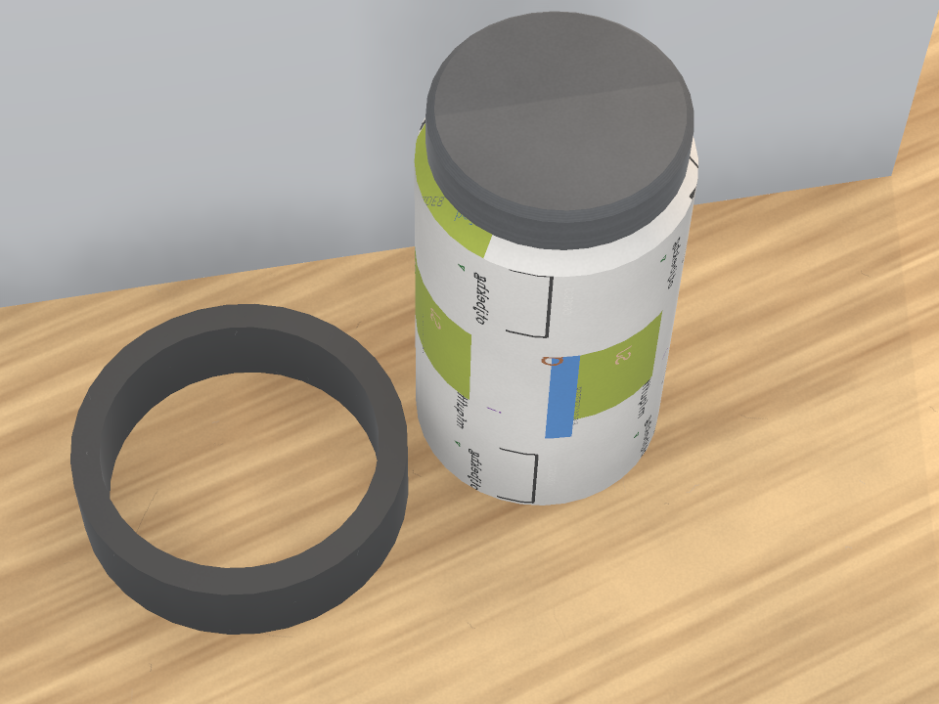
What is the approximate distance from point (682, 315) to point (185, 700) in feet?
0.611

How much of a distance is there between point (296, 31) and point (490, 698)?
0.184 m

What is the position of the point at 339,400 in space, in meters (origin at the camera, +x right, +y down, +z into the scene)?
(-0.037, 0.014, 0.657)

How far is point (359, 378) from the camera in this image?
63.4 cm

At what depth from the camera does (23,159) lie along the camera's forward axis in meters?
0.619

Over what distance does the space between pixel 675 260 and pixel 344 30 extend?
11.0cm

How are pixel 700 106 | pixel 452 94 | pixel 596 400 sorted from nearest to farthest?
pixel 452 94, pixel 596 400, pixel 700 106

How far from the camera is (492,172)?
0.531 m

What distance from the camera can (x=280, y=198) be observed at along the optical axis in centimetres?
65.6

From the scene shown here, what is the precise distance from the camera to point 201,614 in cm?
61.0

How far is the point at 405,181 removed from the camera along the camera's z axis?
66.0cm

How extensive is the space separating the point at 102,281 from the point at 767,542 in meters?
0.208

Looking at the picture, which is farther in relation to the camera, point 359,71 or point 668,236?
point 359,71

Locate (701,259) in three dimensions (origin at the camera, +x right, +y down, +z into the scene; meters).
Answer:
(0.070, -0.028, 0.687)

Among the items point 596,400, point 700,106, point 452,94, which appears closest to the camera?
point 452,94

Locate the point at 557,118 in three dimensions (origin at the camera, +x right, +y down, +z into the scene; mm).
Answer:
(21, -55, 540)

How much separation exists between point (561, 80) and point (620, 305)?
57 millimetres

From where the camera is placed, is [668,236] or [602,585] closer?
[668,236]

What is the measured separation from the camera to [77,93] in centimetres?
60.0

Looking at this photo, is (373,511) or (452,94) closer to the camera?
(452,94)

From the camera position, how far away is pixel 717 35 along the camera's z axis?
631 millimetres

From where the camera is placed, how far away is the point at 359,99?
0.625m

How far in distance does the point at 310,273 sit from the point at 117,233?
2.40 inches
